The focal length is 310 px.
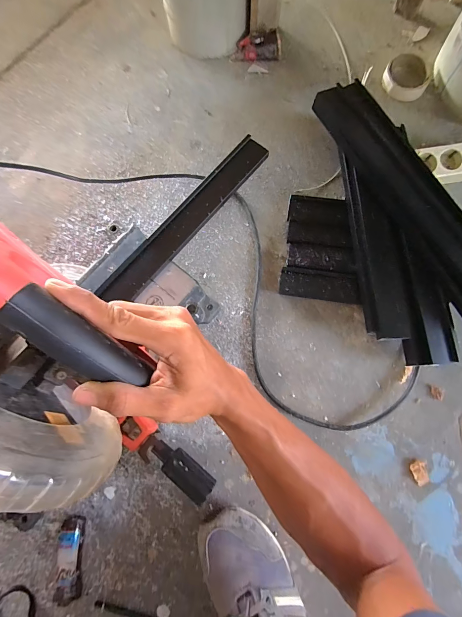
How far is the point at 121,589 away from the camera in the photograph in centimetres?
44.6

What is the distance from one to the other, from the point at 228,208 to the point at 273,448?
0.436 m

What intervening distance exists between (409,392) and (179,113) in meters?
0.668

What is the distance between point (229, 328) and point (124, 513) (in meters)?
0.324

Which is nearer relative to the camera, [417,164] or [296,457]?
[296,457]

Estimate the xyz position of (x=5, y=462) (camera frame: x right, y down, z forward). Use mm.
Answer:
(-140, 96, 193)

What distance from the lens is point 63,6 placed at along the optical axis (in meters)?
0.681

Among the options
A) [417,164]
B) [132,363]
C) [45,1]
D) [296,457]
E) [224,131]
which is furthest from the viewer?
[45,1]

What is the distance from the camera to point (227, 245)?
565mm

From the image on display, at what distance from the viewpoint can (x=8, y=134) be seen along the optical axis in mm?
623

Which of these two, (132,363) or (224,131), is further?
(224,131)

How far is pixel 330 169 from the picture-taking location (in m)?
0.596

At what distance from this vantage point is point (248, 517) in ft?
1.406

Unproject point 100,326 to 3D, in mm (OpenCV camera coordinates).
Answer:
(-87, 12, 208)

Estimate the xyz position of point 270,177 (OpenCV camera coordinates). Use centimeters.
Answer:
(7.6, -25.0, 59.1)

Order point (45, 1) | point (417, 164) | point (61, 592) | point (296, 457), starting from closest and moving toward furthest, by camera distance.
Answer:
1. point (296, 457)
2. point (61, 592)
3. point (417, 164)
4. point (45, 1)

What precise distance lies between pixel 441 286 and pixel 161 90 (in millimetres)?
647

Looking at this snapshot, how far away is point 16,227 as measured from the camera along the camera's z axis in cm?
57.0

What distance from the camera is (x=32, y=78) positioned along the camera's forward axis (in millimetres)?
643

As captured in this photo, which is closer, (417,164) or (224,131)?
(417,164)

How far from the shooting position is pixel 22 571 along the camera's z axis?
1.491 ft

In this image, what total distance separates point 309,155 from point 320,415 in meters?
0.480

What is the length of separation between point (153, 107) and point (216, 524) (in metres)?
0.745
